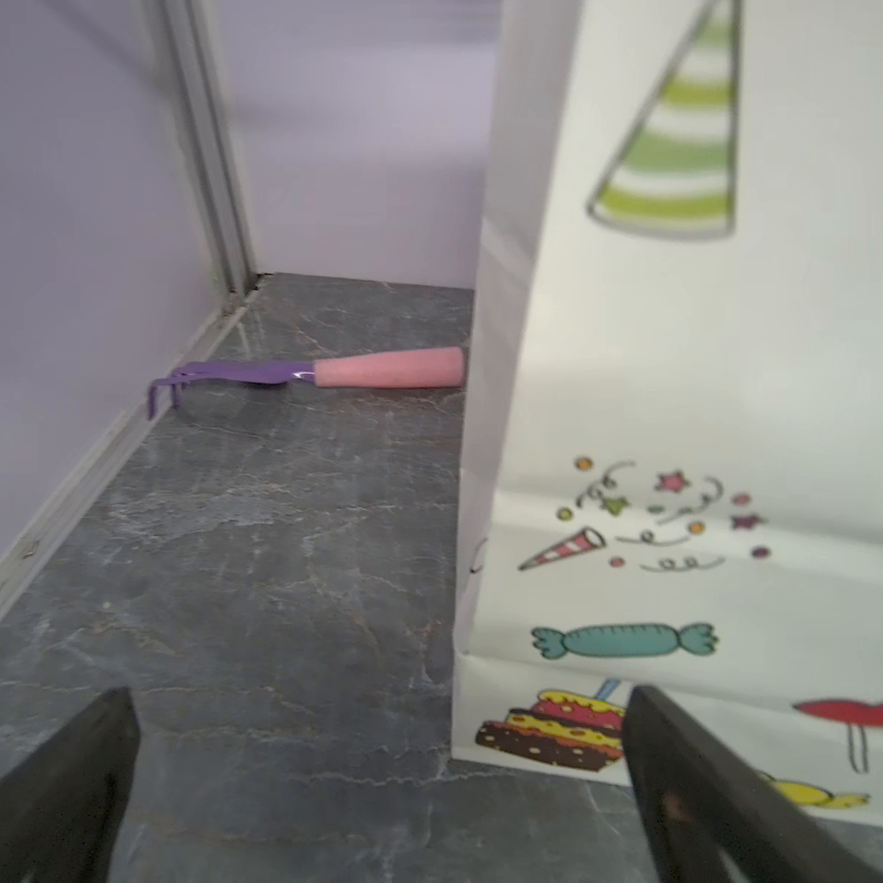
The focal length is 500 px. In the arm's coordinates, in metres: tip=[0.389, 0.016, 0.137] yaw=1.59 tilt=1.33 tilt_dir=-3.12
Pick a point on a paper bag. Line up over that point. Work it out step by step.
Paper bag: pixel (728, 381)
Where the gripper would land: (383, 863)
Offset right in the image ~ 0.062 m
Offset up in the image ~ 0.027 m
Image right, in the arm's axes = (cos(yaw), sin(yaw)) = (cos(1.59), sin(1.59)) = (-0.019, 1.000)
Image up, in the arm's axes = (-sin(yaw), cos(yaw)) = (-1.000, -0.019)
Move = offset right * image right + offset up * image up = 0.062 * (-0.019, 1.000) + 0.027 * (-1.000, -0.019) = (-0.028, 0.061) m
Target = tip + move = (0.389, 0.016) + (-0.028, 0.061) = (0.361, 0.077) m
Distance to move = sqrt((-0.028)**2 + 0.061**2) = 0.067 m
Already lined up (within 0.02 m)? 0.067 >= 0.02, so no
